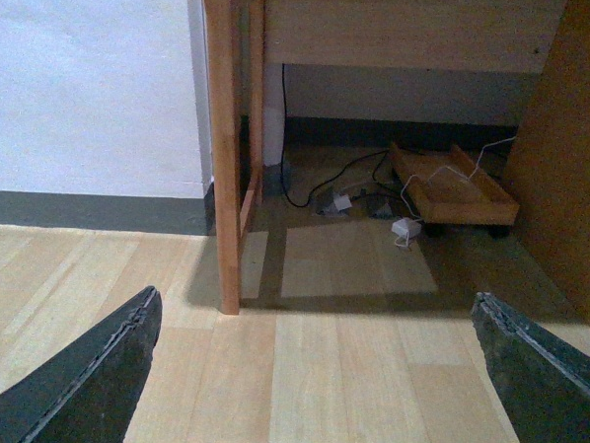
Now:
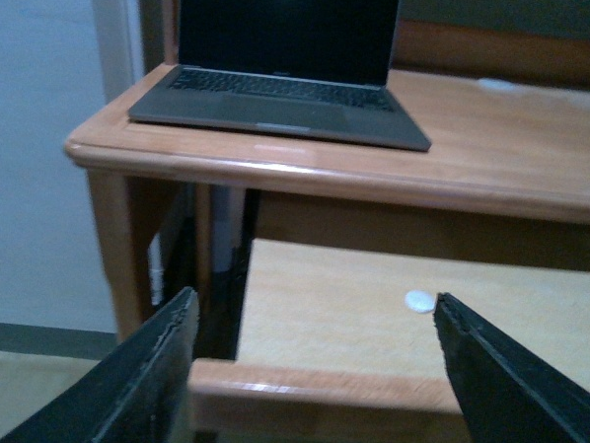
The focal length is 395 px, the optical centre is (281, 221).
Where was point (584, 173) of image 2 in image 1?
out of view
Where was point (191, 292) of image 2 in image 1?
on the gripper
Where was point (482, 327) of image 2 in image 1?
on the gripper
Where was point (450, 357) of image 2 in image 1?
on the gripper
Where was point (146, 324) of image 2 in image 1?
on the gripper
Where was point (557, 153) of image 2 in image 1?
out of view
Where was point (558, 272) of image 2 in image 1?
out of view
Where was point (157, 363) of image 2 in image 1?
on the gripper
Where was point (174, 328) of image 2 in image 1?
on the gripper
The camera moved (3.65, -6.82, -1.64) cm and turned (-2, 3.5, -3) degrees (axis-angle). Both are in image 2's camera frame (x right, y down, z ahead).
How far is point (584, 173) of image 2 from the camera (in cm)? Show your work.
Same point in image 1: out of view, so can't triangulate
Depth by eye ≈ 38.8 cm
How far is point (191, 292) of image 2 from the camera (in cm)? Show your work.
Same point in image 1: it moves with the camera, so can't triangulate
Depth by eye ≈ 9.7 cm
